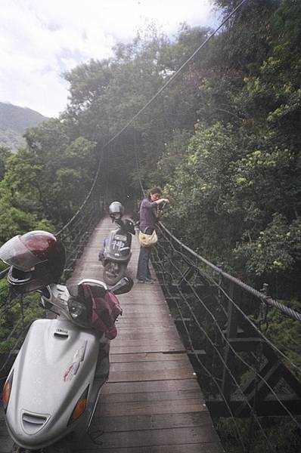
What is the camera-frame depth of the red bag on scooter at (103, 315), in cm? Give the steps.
Edges: (91, 284), (111, 340)
Physical size across the line of sight ≈ 30.8 cm
Size in the image = √((111 − 91)² + (340 − 284)²) = 59 px
Focal length ≈ 340 px
Distance from the camera = focal length × physical size ÷ size in the image = 340 × 30.8 ÷ 59 = 177.5 cm
